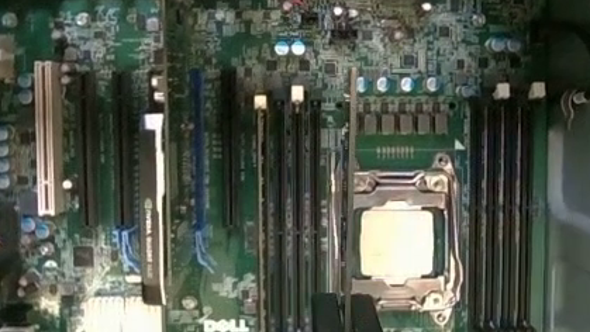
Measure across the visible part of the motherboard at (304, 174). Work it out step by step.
Physical size ≈ 30.9 cm
Edges: (14, 209), (543, 147)
Size in the image = √((543 - 14)² + (209 - 147)²) = 533 px
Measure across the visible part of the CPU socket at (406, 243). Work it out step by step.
Physical size ≈ 8.0 cm
Edges: (406, 172), (406, 308)
Size in the image = 308 - 172 = 136 px
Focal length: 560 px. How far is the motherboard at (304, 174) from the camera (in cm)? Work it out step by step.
Distance from the camera = focal length · physical size / size in the image = 560 · 30.9 / 533 = 32.5 cm
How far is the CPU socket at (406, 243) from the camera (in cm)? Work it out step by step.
Distance from the camera = focal length · physical size / size in the image = 560 · 8.0 / 136 = 32.9 cm
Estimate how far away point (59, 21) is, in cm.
31.6
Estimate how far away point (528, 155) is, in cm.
32.6
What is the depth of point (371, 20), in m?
0.32
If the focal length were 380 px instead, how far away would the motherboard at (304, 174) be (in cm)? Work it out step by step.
Distance from the camera = focal length · physical size / size in the image = 380 · 30.9 / 533 = 22.0 cm
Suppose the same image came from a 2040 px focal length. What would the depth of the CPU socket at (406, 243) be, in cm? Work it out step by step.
Distance from the camera = focal length · physical size / size in the image = 2040 · 8.0 / 136 = 120.0 cm
